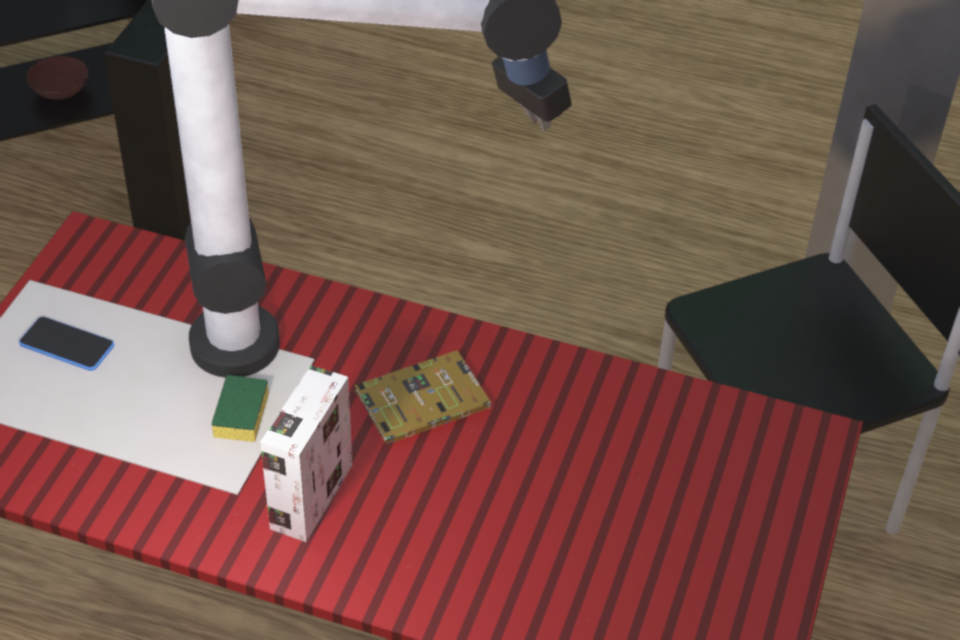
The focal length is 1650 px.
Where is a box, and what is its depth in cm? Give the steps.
Position in the image: (307, 452)
Endpoints: (269, 515), (347, 385)
Size in pixels = sqrt((347 - 269)^2 + (515 - 385)^2) = 152 px
Real size: about 22.1 cm
Depth = focal length * real size / size in pixels = 1650 * 22.1 / 152 = 239.9 cm
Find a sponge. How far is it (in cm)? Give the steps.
Position in the image: (240, 408)
Endpoints: (218, 402), (262, 414)
Size in pixels = sqrt((262 - 218)^2 + (414 - 402)^2) = 46 px
Real size: about 7.3 cm
Depth = focal length * real size / size in pixels = 1650 * 7.3 / 46 = 261.8 cm
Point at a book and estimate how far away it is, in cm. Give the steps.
Position in the image: (422, 397)
Endpoints: (370, 415), (474, 378)
Size in pixels = sqrt((474 - 370)^2 + (415 - 378)^2) = 110 px
Real size: about 17.8 cm
Depth = focal length * real size / size in pixels = 1650 * 17.8 / 110 = 267.0 cm
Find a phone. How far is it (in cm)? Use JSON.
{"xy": [66, 343], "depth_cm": 263.6}
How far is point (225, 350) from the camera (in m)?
2.598
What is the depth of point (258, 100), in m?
4.452
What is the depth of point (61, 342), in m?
2.637
